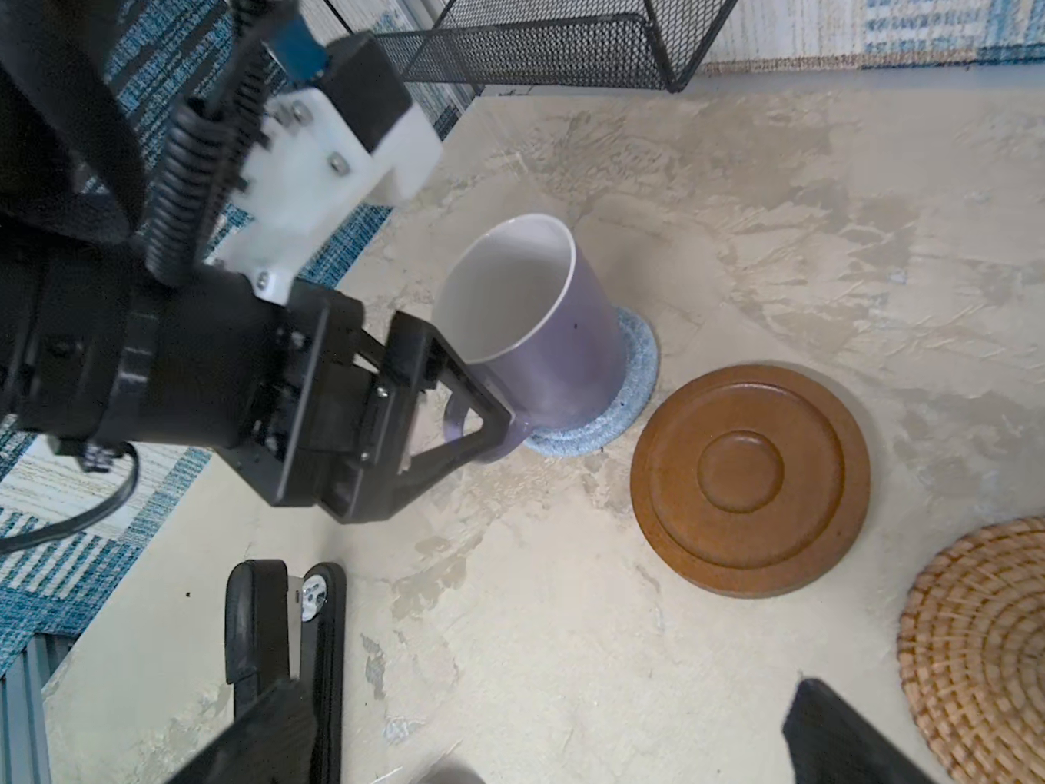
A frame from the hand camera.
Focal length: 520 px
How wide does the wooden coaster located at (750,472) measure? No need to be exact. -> ~0.11 m
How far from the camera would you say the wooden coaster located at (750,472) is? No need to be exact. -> ~0.25 m
